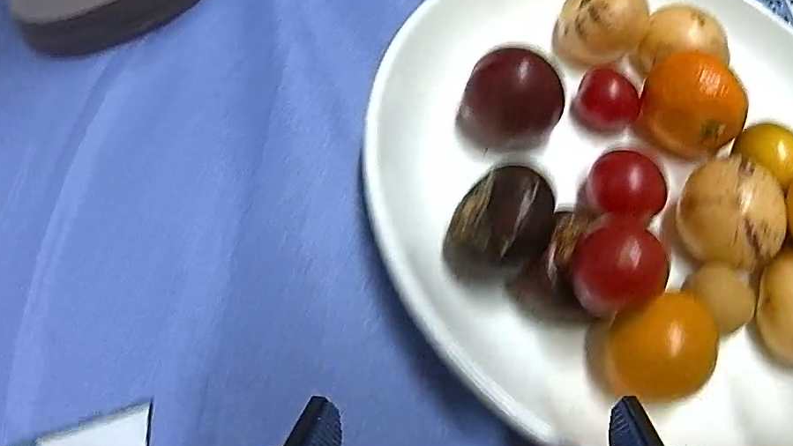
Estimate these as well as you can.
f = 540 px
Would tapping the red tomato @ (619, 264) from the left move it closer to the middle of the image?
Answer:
no
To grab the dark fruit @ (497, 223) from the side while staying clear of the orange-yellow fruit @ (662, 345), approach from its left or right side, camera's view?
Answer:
left
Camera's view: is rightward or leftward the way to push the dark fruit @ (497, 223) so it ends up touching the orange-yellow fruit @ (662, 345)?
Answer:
rightward
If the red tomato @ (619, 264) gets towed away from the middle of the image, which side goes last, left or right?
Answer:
left
